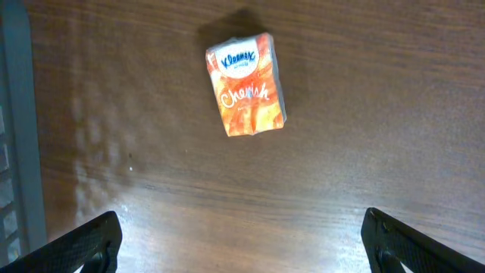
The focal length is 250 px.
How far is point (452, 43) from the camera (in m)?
0.194
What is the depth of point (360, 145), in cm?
23.0
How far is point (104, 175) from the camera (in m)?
0.274
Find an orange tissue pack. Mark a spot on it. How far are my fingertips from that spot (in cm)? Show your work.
Where the fingertips would meet: pixel (240, 224), depth ≈ 9.5 cm
Orange tissue pack: pixel (246, 86), depth ≈ 19.7 cm
Ahead = object depth - fingertip depth = 19.7 - 9.5 = 10.2 cm
Right of the fingertips ≈ 0.4 cm
Down from the fingertips ≈ -7.4 cm
Distance = √(ahead² + right² + down²) = √(10.2² + 0.4² + (-7.4)²) = 12.6 cm
